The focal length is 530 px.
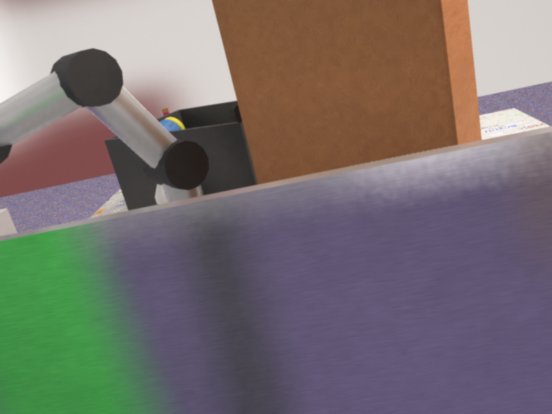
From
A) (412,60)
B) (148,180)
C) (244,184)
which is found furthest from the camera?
(148,180)

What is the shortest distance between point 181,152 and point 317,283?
0.46 meters

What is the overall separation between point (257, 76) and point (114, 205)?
94.9 cm

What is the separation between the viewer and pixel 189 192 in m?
1.01

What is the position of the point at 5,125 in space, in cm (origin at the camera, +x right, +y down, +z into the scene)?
(-45.8, -13.7, 90.3)

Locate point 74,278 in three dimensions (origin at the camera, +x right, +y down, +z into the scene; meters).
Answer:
(-0.240, 0.085, 0.636)

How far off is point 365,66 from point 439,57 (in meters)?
0.09

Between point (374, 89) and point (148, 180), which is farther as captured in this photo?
point (148, 180)

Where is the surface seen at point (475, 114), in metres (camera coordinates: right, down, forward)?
(0.336, -0.156, 0.900)

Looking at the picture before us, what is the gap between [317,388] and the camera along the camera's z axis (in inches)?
26.33

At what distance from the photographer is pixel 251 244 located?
60.5 cm

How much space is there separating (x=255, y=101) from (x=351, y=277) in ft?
1.02

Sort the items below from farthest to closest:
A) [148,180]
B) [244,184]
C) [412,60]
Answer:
[148,180]
[244,184]
[412,60]

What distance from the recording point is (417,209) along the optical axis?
578 millimetres

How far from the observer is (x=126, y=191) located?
133.5cm

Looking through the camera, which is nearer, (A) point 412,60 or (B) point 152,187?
(A) point 412,60

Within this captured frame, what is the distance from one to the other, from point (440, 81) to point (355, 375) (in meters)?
0.38

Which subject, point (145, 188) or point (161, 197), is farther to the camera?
point (145, 188)

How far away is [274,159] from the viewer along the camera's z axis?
0.81 meters

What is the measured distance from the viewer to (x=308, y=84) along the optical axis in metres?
0.74

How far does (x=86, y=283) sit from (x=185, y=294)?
0.12 m

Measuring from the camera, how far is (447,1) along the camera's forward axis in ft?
2.23

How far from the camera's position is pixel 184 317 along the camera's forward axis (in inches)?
25.39
